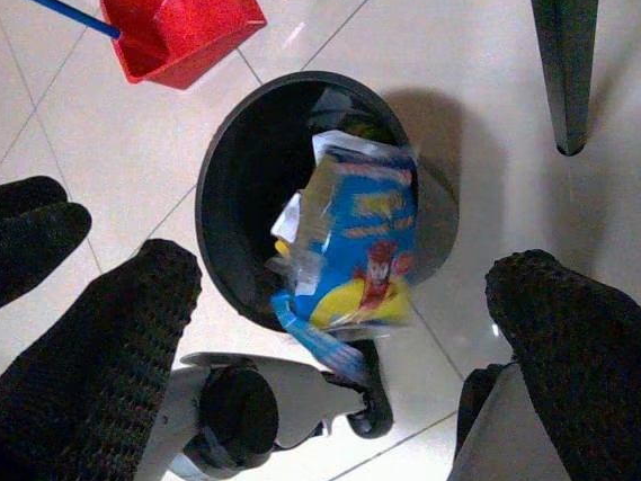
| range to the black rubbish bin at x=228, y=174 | 21 in |
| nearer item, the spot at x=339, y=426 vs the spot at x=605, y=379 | the spot at x=605, y=379 |
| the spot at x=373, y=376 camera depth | 24 in |
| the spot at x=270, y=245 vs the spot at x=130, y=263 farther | the spot at x=270, y=245 |
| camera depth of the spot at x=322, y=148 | 21 in |
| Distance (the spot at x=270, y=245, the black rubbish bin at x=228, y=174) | 4 in |
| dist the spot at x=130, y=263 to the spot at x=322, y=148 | 18 in |
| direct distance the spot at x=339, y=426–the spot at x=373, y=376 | 4 in |
